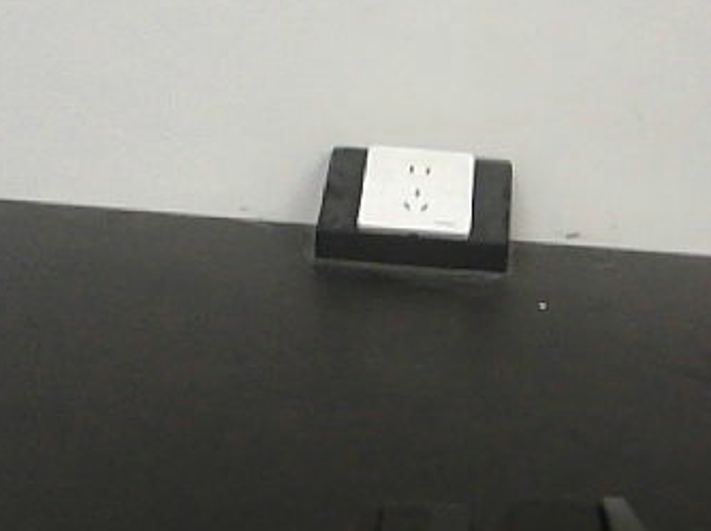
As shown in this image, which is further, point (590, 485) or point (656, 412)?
point (656, 412)

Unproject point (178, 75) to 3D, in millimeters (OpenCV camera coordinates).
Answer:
(-138, -150, 862)

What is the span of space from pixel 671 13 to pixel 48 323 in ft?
1.649

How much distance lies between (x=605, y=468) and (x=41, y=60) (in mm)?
575

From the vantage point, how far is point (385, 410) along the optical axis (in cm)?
56.8

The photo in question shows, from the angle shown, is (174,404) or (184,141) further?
(184,141)

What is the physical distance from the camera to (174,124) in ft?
2.872

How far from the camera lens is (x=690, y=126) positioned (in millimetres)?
824

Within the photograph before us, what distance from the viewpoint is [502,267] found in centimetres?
78.8

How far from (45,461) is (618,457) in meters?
0.275

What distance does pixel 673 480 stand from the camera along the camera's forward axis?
503mm

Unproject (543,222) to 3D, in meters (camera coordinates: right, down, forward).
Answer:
(0.155, -0.036, 0.864)

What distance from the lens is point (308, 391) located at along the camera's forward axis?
1.927 feet

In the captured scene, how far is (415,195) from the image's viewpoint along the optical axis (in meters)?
0.811

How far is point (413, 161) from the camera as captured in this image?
83.7 centimetres

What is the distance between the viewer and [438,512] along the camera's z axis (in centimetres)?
11.0

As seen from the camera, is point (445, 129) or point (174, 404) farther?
point (445, 129)

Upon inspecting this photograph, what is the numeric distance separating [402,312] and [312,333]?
0.072 meters

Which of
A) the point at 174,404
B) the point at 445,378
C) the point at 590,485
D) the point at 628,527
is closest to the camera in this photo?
the point at 628,527

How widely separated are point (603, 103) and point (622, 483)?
1.342 ft

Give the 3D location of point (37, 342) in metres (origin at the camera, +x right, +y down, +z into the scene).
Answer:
(-0.181, 0.045, 0.635)

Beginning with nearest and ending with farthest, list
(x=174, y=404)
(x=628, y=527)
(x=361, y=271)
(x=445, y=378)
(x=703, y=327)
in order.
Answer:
(x=628, y=527), (x=174, y=404), (x=445, y=378), (x=703, y=327), (x=361, y=271)

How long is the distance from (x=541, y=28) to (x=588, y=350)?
11.32 inches
